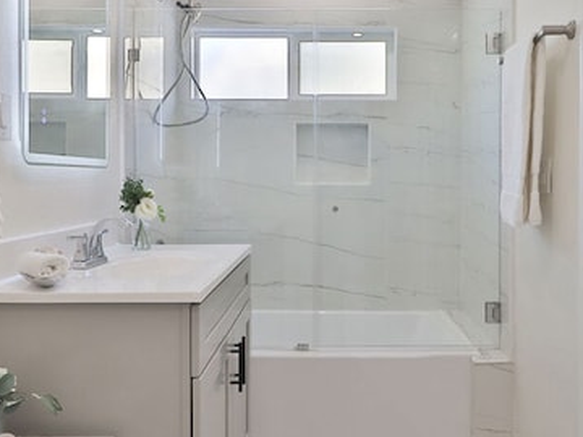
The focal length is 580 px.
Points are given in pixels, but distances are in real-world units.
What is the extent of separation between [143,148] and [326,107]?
1044 millimetres

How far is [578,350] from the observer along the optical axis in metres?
1.80

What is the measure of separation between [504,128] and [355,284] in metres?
1.27

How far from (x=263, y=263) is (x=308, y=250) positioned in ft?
0.87

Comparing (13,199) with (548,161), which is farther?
(548,161)

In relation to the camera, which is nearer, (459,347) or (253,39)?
(459,347)

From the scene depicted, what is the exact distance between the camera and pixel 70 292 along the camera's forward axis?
1.42 meters

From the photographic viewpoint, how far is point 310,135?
3.23 metres

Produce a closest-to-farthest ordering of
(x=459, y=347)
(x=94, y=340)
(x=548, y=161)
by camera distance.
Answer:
(x=94, y=340)
(x=548, y=161)
(x=459, y=347)

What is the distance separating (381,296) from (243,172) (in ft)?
3.38

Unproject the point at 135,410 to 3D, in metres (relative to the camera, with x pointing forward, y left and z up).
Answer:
(1.39, 0.37, -0.46)

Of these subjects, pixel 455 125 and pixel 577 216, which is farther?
pixel 455 125

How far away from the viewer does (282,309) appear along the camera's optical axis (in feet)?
10.4

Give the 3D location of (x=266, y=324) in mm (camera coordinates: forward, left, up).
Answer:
(3040, 130, -555)

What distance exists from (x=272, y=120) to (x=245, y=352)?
4.86 feet

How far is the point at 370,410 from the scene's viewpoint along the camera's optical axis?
101 inches

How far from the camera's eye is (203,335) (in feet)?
4.83

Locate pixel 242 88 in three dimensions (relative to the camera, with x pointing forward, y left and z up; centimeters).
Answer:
(330, 28, 75)

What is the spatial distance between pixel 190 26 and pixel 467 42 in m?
1.55

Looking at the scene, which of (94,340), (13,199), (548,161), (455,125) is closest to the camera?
(94,340)

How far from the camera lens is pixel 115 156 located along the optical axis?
2533 mm

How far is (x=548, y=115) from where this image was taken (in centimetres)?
210

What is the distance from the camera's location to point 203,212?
3.21 metres
